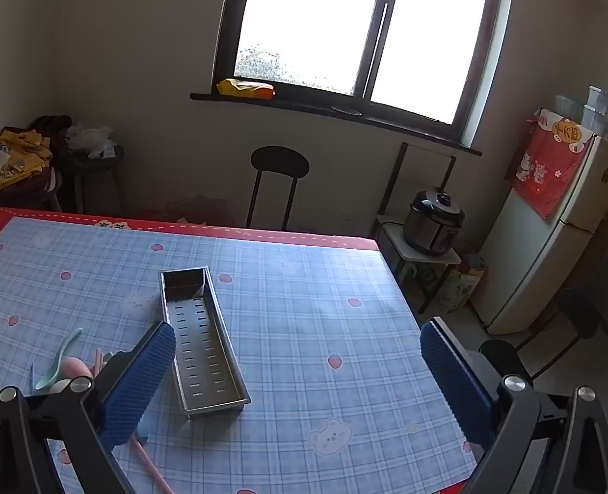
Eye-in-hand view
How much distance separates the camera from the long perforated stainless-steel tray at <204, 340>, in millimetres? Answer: The depth is 480 mm.
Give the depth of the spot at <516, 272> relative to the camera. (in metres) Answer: Estimated at 1.48 m.
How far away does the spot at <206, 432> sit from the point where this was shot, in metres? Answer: Around 0.35 m.
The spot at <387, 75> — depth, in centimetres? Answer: I'd estimate 136 cm.
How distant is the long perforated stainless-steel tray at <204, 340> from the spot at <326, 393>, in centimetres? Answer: About 22 cm apart.
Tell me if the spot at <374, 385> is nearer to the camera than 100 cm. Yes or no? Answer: Yes.
